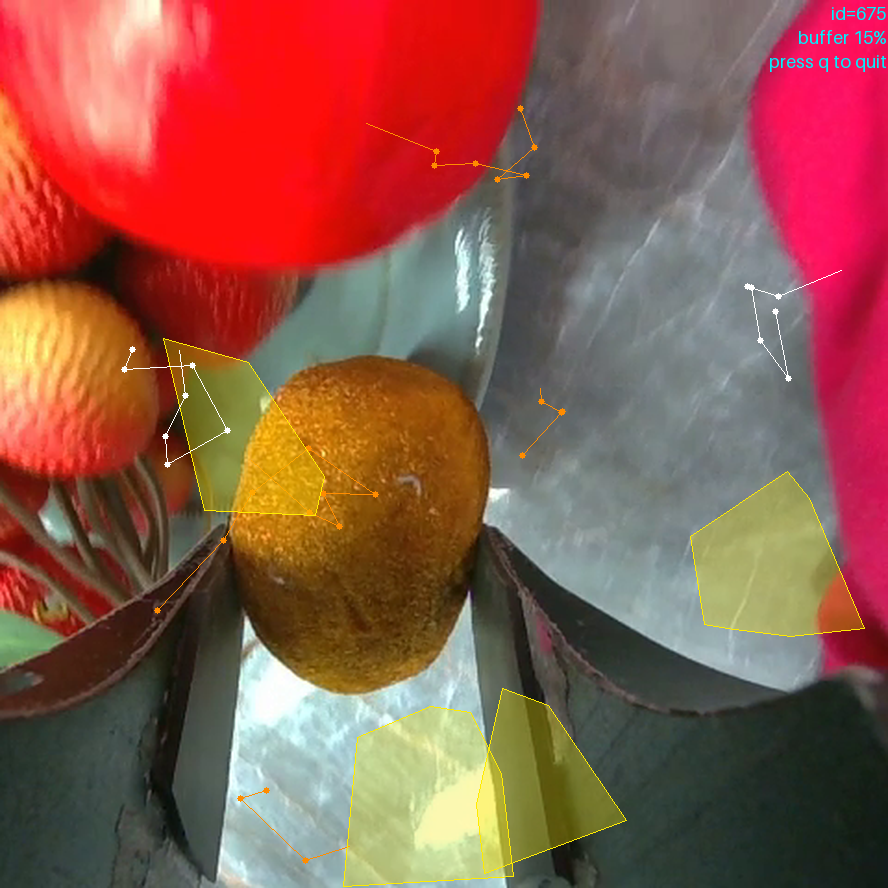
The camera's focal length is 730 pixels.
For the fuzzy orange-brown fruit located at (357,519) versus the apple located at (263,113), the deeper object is the fuzzy orange-brown fruit.
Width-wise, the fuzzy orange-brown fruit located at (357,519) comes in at two inches.
